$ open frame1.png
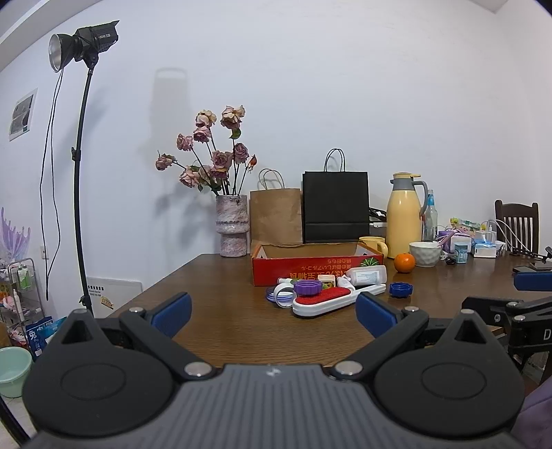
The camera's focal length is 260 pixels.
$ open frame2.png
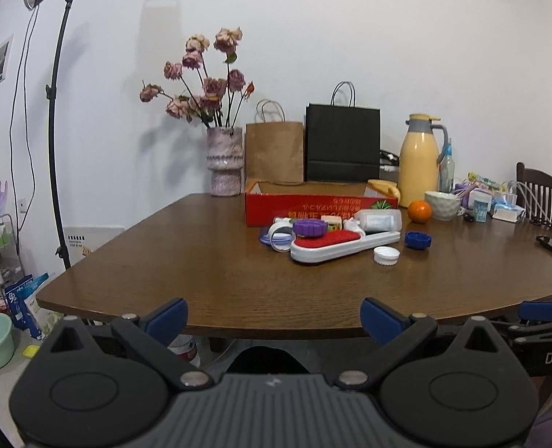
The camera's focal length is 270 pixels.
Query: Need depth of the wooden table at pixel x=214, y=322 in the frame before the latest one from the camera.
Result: roughly 0.428 m
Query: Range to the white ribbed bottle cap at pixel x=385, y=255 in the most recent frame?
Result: roughly 0.383 m
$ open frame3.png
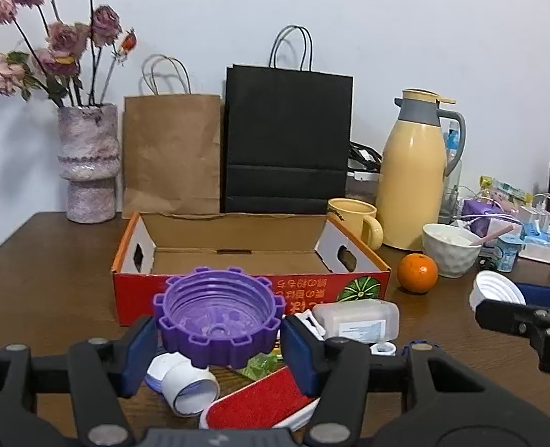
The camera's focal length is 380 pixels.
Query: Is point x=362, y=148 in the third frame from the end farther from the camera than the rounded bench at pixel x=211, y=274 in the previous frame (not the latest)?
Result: yes
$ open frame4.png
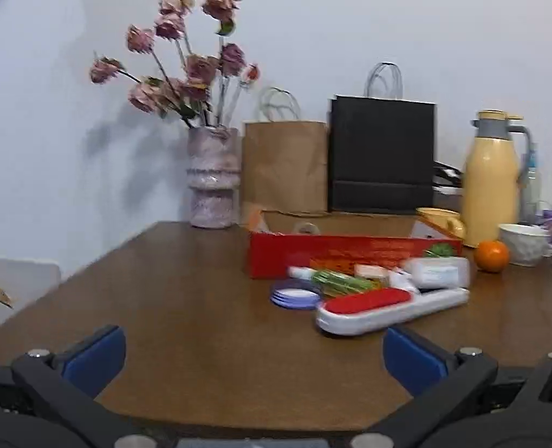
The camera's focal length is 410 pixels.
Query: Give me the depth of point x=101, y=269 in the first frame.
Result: roughly 1.147 m
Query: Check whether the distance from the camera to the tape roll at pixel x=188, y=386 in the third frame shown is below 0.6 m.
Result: yes
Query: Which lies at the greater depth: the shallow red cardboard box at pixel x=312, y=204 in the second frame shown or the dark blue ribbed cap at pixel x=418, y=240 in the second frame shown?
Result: the shallow red cardboard box
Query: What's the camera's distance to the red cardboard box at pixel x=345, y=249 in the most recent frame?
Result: roughly 0.584 m
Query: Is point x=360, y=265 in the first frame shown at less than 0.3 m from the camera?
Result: no
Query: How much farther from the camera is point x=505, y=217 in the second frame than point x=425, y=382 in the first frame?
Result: 0.652 m
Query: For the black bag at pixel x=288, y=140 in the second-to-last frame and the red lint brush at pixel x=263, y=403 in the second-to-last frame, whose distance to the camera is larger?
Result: the black bag
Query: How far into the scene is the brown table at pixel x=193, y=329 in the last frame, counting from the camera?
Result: roughly 0.423 m
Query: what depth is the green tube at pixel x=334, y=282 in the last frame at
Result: roughly 0.514 m
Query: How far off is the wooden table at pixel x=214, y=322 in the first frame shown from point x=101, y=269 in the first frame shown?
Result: roughly 1.096 m
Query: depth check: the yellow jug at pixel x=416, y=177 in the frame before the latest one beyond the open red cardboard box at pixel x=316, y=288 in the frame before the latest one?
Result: yes
